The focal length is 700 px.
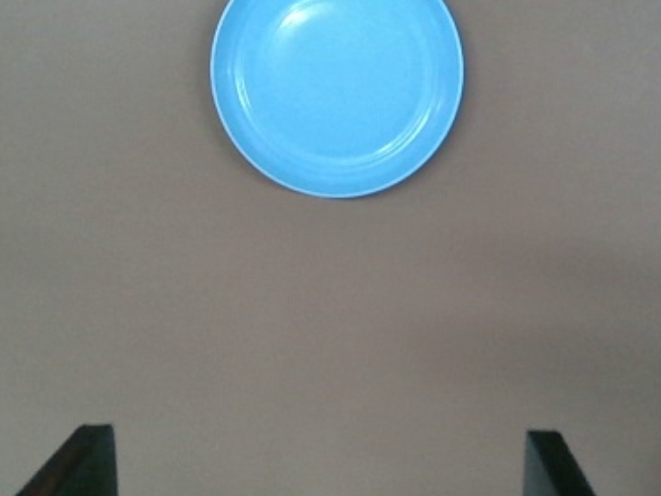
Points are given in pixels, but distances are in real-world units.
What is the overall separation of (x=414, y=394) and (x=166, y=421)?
0.740 feet

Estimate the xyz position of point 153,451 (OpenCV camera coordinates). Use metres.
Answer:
(-0.161, 0.185, 0.660)

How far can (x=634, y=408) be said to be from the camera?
626 mm

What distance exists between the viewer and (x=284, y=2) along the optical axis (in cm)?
54.0

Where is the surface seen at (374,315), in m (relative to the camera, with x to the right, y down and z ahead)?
(0.039, 0.058, 0.614)

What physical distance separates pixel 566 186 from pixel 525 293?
10.0 centimetres

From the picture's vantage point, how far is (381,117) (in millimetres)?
562

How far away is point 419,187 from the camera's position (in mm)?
582

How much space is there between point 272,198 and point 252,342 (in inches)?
5.15

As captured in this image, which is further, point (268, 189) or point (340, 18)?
point (268, 189)

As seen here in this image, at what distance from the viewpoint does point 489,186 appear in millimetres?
579

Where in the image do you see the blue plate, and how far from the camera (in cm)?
[336, 70], 55.5 cm

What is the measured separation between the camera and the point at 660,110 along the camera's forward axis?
0.554 m

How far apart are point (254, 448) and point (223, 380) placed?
7.2 centimetres

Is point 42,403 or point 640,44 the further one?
point 42,403

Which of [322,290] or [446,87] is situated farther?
[322,290]

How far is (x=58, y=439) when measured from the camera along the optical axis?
0.662 m

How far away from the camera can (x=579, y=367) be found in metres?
0.618
